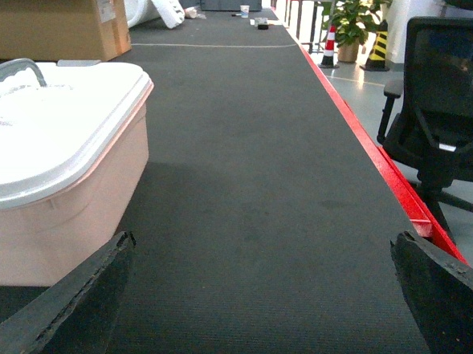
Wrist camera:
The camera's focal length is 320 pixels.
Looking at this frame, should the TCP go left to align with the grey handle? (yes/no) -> yes
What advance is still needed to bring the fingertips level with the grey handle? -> 27.7 centimeters
